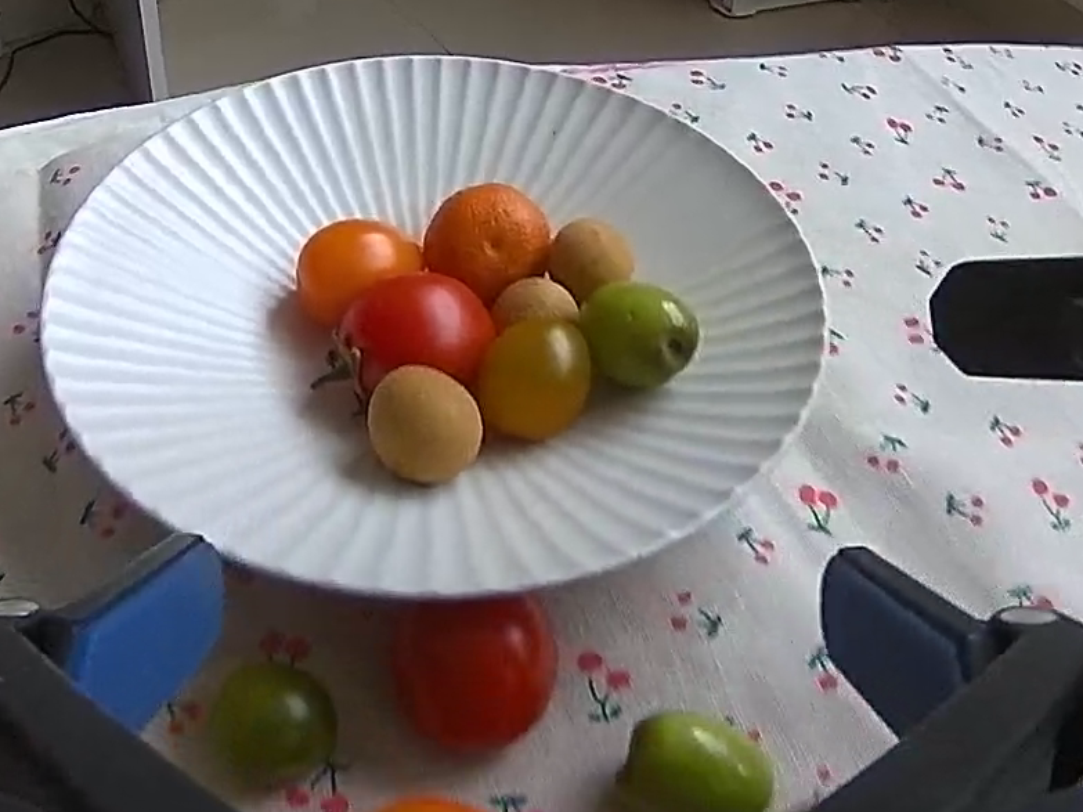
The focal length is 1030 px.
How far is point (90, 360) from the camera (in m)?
0.241
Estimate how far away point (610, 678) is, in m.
0.232
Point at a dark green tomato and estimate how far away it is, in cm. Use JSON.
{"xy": [271, 721], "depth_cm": 19.8}
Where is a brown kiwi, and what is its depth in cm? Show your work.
Pixel: (425, 421)
Endpoints: (369, 400), (478, 454)
Span in pixels = sqrt((478 - 369)^2 + (454 - 400)^2) = 122 px
Physical span ≈ 2.9 cm
Distance = focal length * physical span / span in pixels = 1030 * 2.9 / 122 = 24.5 cm
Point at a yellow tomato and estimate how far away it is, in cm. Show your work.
Pixel: (534, 376)
Endpoints: (534, 316), (534, 443)
Span in pixels = 443 - 316 = 127 px
Physical span ≈ 3.2 cm
Distance = focal length * physical span / span in pixels = 1030 * 3.2 / 127 = 26.0 cm
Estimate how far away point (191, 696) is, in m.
0.219
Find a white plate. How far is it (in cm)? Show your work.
Pixel: (168, 368)
Endpoints: (40, 329), (826, 329)
Span in pixels = 826 - 40 = 786 px
Physical span ≈ 20.2 cm
Distance = focal length * physical span / span in pixels = 1030 * 20.2 / 786 = 26.5 cm
